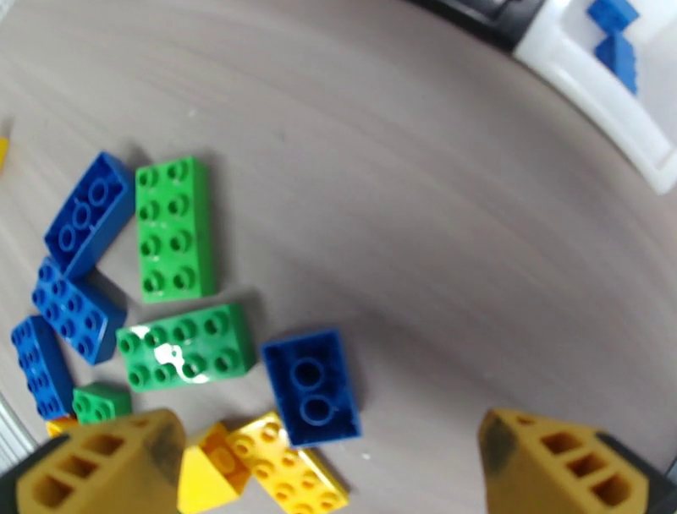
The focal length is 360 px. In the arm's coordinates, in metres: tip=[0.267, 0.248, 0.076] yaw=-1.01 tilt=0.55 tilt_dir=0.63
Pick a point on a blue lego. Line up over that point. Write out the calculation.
Blue lego: pixel (311, 386)
Going straight down, the gripper lands at: (346, 388)
Gap right in the image ~ -0.014 m
Gap up in the image ~ 0.002 m
Image right, in the arm's axes = (cos(yaw), sin(yaw)) = (cos(-1.01), sin(-1.01)) = (0.532, -0.847)
Image up, in the arm's axes = (-sin(yaw), cos(yaw)) = (0.847, 0.532)
Move = gap right * image right + gap up * image up = -0.014 * (0.532, -0.847) + 0.002 * (0.847, 0.532) = (-0.006, 0.013) m
Target = tip + move = (0.267, 0.248) + (-0.006, 0.013) = (0.261, 0.261) m
Length of the move = sqrt((-0.006)**2 + 0.013**2) = 0.014 m
Lined up to begin with (within 0.02 m)? 0.014 < 0.02, so yes
